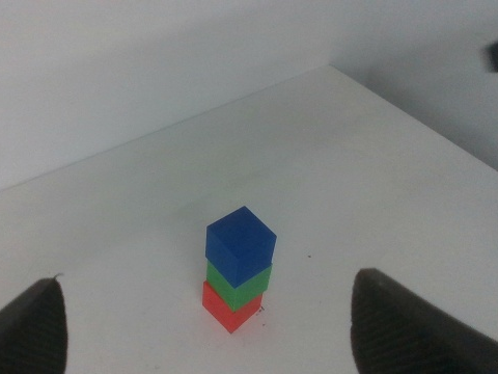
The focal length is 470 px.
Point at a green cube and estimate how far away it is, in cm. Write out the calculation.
Pixel: (237, 296)
Edges: (211, 285), (266, 289)
Size in pixels = sqrt((266 - 211)**2 + (289 - 285)**2) = 55 px
True size ~ 6.0 cm
Distance = focal length * true size / size in pixels = 470 * 6.0 / 55 = 51.3 cm
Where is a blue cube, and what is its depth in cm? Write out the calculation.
Pixel: (241, 239)
Edges: (218, 221), (262, 270)
Size in pixels = sqrt((262 - 218)**2 + (270 - 221)**2) = 66 px
True size ~ 6.7 cm
Distance = focal length * true size / size in pixels = 470 * 6.7 / 66 = 47.7 cm
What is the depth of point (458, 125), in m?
0.977
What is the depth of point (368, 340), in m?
0.108
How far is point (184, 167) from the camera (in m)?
0.737
